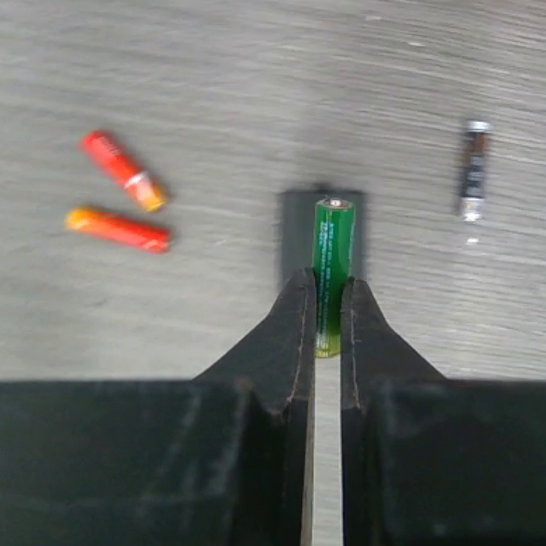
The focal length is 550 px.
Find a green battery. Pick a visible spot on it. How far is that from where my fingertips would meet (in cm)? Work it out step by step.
Where the fingertips would meet: at (330, 288), depth ≈ 14.9 cm
Green battery: at (333, 214), depth ≈ 13.8 cm
Ahead = object depth − fingertip depth = 13.8 − 14.9 = -1.1 cm
Right of the fingertips ≈ 0.1 cm
Down from the fingertips ≈ -2.0 cm
Straight-line distance = √(ahead² + right² + down²) = √((-1.1)² + 0.1² + (-2.0)²) = 2.3 cm
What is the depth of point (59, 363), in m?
0.246
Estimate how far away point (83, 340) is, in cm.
24.5
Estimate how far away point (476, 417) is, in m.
0.033
